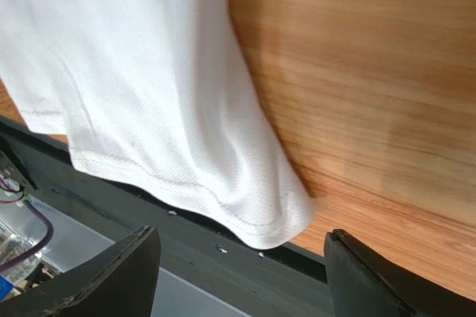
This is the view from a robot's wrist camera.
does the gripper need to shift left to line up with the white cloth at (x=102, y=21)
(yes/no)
Yes.

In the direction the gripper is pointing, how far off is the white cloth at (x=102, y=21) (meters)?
That'd be 0.070 meters.

